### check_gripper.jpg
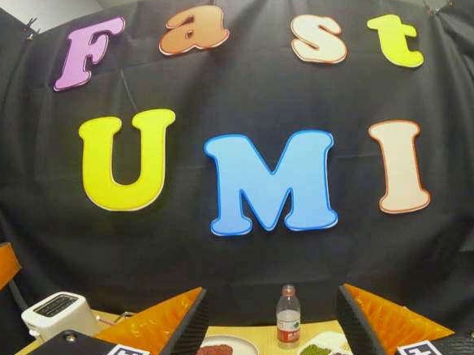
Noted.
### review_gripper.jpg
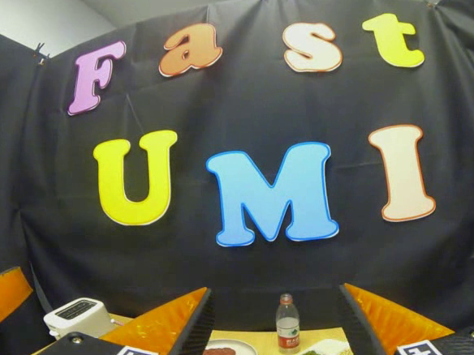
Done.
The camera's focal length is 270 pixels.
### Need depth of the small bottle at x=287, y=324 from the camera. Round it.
About 56 cm.

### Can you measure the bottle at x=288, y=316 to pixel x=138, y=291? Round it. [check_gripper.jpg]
About 48 cm.

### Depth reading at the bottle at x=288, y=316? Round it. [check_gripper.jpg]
About 55 cm.

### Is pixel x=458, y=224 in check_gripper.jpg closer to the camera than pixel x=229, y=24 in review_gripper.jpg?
Yes.

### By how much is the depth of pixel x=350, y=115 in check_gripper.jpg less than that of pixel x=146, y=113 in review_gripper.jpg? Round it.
13 cm.

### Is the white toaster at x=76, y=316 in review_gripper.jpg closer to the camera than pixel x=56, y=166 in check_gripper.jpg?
Yes.

